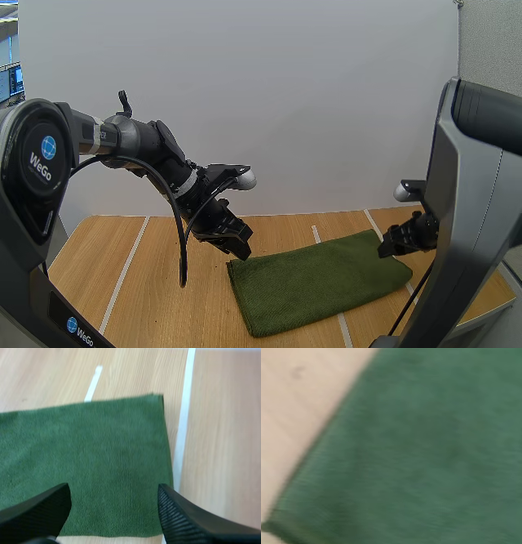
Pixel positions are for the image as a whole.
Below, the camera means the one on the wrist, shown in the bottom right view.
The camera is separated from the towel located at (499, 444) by 25.2 cm.
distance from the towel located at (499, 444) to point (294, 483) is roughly 14.3 cm
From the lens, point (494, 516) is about 23.9 cm away.
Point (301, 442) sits 23.8 cm from the camera.
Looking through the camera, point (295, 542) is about 21.9 cm away.
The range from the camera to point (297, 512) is 22.1 cm.
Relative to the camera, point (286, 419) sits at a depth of 24.1 cm.
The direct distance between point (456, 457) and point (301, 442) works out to 10.3 cm.
